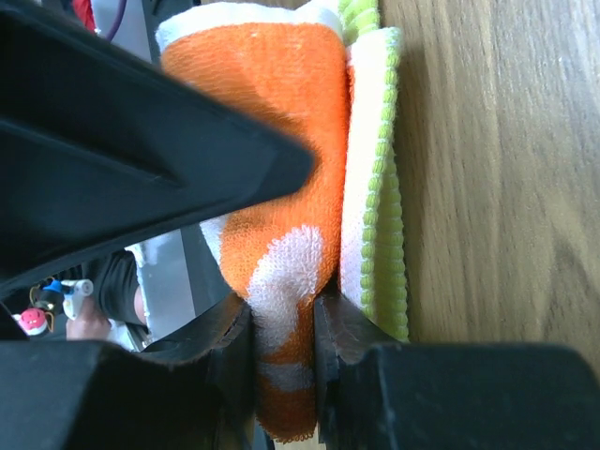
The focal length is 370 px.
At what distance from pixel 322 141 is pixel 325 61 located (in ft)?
0.069

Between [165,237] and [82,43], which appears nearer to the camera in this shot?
[82,43]

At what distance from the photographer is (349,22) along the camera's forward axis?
109mm

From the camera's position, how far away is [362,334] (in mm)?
81

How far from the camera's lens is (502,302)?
88 mm

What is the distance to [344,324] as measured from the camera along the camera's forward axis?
0.087m

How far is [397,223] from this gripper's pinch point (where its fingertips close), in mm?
56

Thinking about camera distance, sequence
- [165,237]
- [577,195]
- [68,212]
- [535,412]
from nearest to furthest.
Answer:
[535,412] → [577,195] → [68,212] → [165,237]

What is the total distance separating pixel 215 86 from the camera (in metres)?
0.097

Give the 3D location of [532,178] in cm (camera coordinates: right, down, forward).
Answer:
(4.8, -1.0, 7.7)

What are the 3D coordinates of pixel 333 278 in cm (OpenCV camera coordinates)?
(1.0, 1.7, 12.0)

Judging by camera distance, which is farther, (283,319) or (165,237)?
(165,237)

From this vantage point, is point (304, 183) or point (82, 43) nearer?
point (82, 43)

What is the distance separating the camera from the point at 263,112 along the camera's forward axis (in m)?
0.099

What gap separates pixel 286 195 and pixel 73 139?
5.3cm

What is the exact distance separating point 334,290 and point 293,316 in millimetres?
16

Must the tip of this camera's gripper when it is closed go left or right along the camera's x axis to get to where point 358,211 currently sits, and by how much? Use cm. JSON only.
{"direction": "right", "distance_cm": 2.1}

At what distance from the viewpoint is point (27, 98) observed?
0.082 metres

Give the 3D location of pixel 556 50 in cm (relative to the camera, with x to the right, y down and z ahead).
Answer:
(4.8, -3.4, 6.9)

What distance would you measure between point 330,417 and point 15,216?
0.293 ft

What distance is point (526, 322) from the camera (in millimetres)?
83

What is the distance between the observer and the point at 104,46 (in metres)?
0.076

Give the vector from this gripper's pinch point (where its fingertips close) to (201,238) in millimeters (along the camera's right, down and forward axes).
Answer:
(-77, -10, 152)

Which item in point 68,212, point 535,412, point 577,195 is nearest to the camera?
point 535,412

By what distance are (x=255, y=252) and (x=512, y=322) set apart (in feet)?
0.221

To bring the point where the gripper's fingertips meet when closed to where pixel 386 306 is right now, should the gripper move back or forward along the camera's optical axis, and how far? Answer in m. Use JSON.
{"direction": "back", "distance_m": 0.038}
